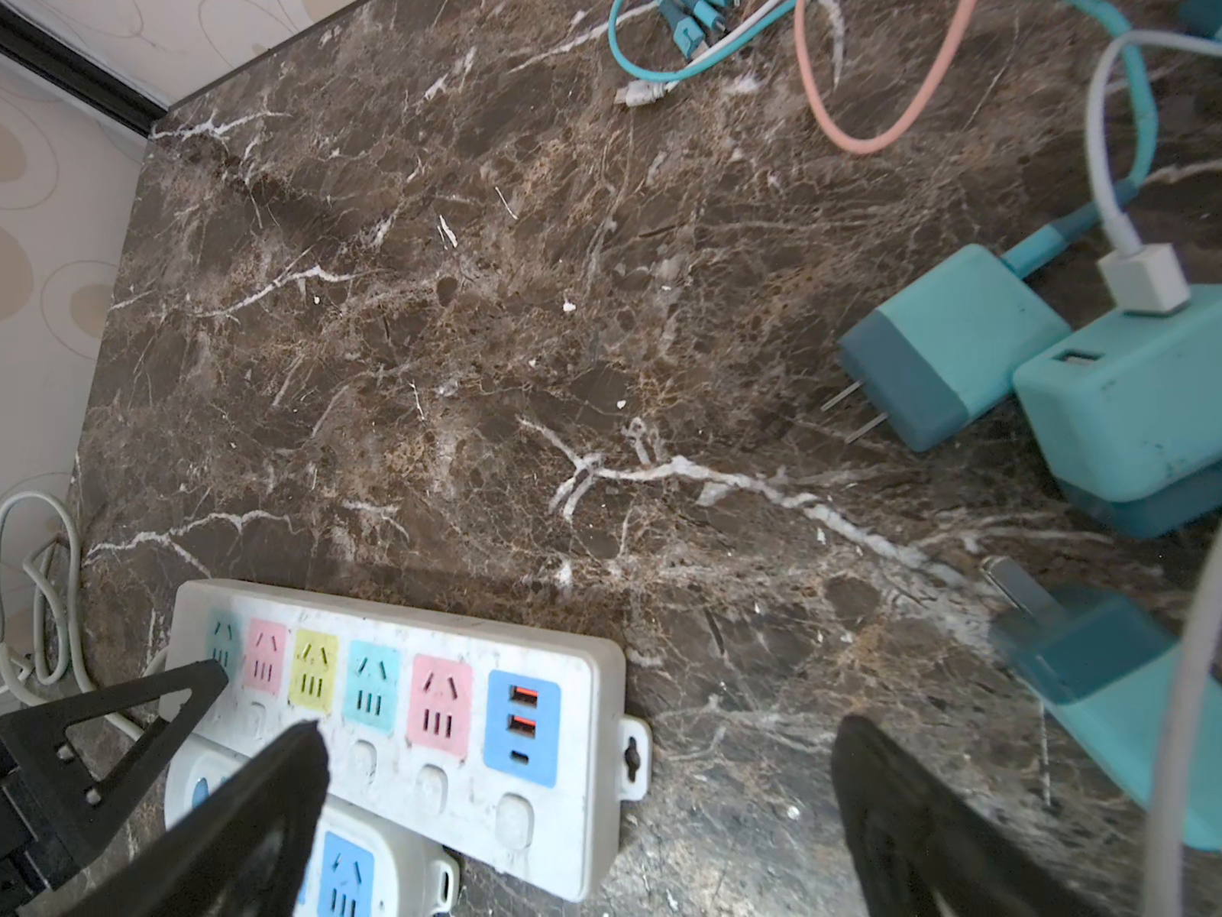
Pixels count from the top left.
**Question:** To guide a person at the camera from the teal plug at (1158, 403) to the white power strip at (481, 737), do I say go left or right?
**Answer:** left

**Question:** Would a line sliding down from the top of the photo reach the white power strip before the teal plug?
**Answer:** no

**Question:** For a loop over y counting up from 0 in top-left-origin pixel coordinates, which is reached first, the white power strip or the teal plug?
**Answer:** the teal plug

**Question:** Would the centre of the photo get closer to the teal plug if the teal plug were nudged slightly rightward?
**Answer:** no

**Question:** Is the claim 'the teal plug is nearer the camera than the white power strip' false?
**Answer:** no

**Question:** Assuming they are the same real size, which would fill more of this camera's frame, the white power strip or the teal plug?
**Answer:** the teal plug

